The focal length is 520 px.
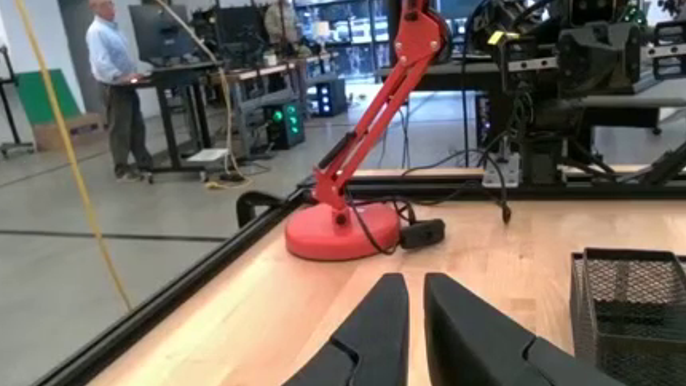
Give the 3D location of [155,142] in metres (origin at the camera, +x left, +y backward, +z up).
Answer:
(1.716, -4.811, 0.460)

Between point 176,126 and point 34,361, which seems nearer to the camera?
point 34,361

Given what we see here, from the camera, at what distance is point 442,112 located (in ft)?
11.79

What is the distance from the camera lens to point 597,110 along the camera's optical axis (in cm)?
104.9

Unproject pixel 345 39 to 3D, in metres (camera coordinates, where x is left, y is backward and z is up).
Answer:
(-0.028, -4.905, 1.453)

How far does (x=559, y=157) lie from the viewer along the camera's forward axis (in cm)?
70.6

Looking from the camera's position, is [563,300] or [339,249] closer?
[563,300]

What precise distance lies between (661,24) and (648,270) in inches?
12.33

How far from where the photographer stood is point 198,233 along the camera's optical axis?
3026 mm

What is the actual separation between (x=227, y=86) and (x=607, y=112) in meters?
3.45

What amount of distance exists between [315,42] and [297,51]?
22.9 cm

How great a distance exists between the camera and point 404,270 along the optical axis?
0.55 meters

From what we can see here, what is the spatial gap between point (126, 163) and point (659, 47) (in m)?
4.44

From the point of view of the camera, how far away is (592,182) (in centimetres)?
69.4

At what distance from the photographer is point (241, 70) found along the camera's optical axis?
4255 mm

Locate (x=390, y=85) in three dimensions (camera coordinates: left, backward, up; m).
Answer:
(-0.048, -0.519, 0.108)

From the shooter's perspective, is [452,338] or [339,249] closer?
[452,338]

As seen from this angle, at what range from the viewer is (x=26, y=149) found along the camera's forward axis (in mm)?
5746

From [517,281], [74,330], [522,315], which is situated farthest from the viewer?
[74,330]

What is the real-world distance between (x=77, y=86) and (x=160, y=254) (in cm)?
346.3

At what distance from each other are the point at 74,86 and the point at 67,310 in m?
3.79

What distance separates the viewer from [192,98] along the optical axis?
4157 mm

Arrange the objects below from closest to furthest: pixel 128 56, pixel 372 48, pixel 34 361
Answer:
pixel 34 361 → pixel 128 56 → pixel 372 48
